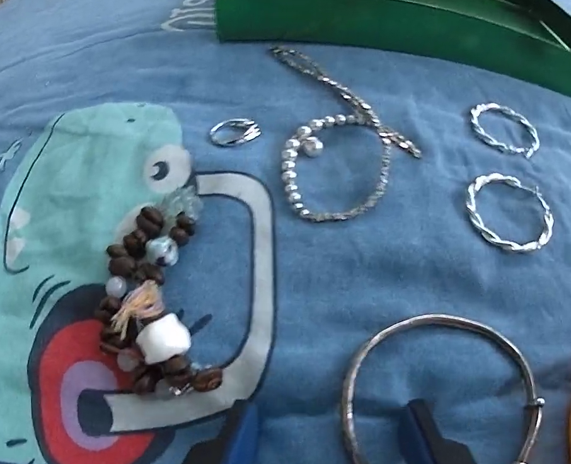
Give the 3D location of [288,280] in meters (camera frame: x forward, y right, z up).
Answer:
(0.131, 0.001, -0.017)

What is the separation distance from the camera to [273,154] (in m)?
0.16

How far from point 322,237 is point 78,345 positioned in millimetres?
97

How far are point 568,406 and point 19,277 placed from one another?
22.0 cm

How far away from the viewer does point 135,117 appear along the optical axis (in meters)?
0.18

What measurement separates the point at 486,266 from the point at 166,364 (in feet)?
0.39

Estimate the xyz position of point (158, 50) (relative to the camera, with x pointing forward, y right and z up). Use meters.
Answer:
(0.221, -0.082, 0.119)

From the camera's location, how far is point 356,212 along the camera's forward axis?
14.3 centimetres

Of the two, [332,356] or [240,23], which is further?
[240,23]

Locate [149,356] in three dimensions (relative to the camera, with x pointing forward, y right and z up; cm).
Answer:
(11.1, -4.4, -3.7)

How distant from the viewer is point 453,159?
0.16 meters

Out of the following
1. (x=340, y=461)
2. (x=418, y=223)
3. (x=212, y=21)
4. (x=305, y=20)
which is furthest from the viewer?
(x=212, y=21)

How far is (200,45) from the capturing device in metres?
0.22

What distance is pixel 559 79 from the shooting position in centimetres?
19.9

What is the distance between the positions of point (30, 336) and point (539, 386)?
18.9 cm

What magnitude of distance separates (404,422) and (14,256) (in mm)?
169

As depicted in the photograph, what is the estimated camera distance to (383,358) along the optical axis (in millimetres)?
114

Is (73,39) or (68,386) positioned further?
(73,39)

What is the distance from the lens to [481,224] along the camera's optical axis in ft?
0.46

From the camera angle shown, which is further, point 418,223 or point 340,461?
point 418,223

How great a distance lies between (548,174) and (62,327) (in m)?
0.22

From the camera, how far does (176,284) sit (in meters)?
0.13

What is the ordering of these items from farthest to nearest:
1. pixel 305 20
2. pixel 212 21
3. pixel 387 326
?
pixel 212 21 > pixel 305 20 > pixel 387 326
